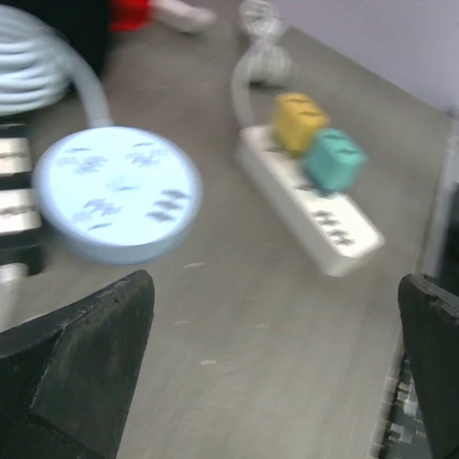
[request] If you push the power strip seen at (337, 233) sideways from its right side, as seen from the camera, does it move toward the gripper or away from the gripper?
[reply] Toward the gripper.
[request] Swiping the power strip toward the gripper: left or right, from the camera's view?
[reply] Left.
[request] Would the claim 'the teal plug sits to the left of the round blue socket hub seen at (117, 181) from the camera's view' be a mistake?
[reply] Yes.
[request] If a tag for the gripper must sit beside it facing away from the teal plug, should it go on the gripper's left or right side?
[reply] Left.
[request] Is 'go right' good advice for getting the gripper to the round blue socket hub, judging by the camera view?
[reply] No.
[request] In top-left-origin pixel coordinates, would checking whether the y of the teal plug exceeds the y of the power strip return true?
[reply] No.
